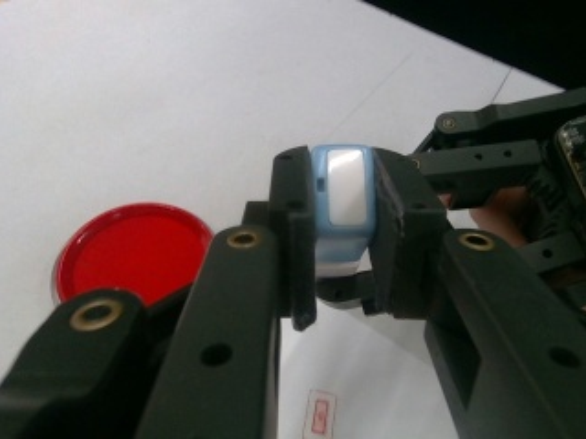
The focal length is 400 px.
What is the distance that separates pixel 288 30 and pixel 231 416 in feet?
1.30

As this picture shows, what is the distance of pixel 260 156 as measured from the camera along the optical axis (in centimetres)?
27.7

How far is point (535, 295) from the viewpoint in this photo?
6.2cm

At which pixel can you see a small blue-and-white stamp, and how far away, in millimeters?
(343, 196), 103 millimeters

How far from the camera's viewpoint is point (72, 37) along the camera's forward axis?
324 millimetres

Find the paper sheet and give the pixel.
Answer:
(354, 385)

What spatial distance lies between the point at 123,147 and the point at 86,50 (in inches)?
4.45

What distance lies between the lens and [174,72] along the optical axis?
318mm

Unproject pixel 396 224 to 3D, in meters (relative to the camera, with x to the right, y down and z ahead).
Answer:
(0.023, 0.001, 0.087)

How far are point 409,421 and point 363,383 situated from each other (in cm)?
2.7

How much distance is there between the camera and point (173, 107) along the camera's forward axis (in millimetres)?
294

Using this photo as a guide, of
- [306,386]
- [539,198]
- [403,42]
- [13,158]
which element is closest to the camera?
[539,198]

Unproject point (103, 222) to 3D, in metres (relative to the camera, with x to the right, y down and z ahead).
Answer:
(-0.098, 0.001, 0.210)

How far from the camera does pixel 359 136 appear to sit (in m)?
0.30

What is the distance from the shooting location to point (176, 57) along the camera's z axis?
0.33m

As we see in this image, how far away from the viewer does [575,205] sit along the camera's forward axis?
0.418 ft

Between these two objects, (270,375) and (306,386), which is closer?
(270,375)

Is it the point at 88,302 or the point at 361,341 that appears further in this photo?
the point at 361,341
